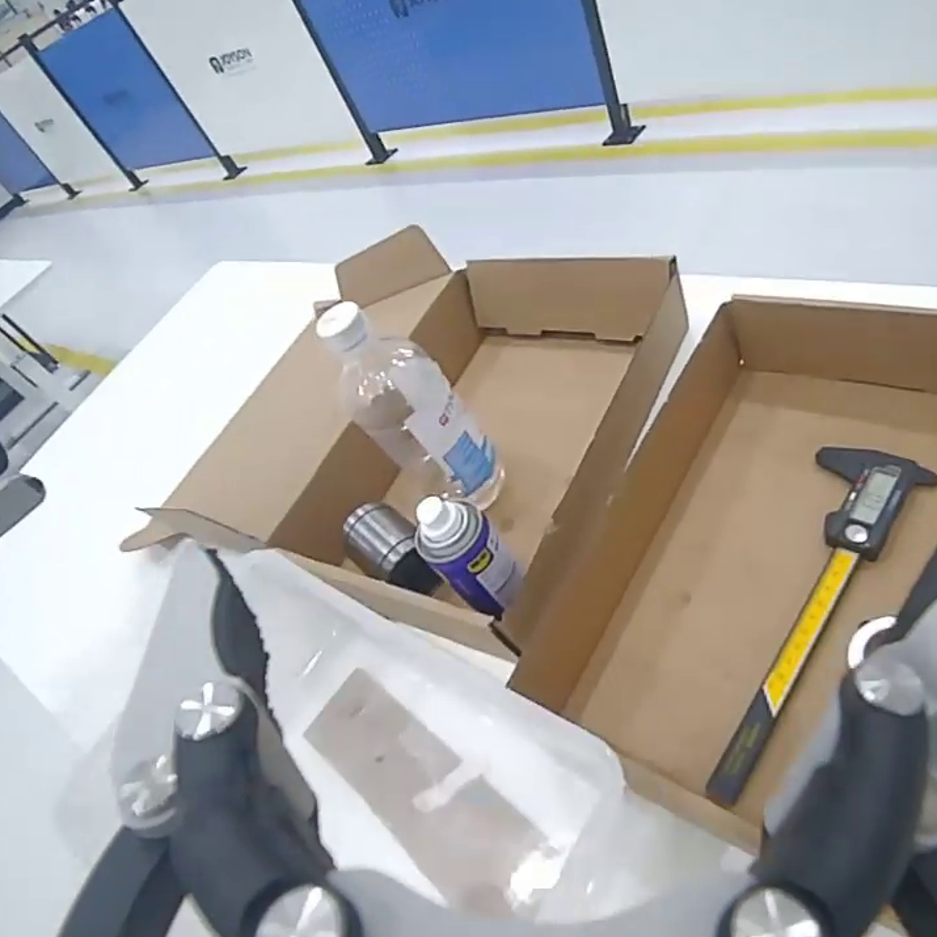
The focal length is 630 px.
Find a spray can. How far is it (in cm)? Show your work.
Position in the image: (463, 544)
Endpoints: (442, 575), (493, 527)
Size in pixels = √((493 − 442)² + (575 − 527)²) = 70 px
Real size ≈ 4.1 cm
Depth = focal length × real size / size in pixels = 630 × 4.1 / 70 = 36.9 cm
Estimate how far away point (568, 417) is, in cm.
51.8
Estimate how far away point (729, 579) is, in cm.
39.1
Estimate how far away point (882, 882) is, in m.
0.065
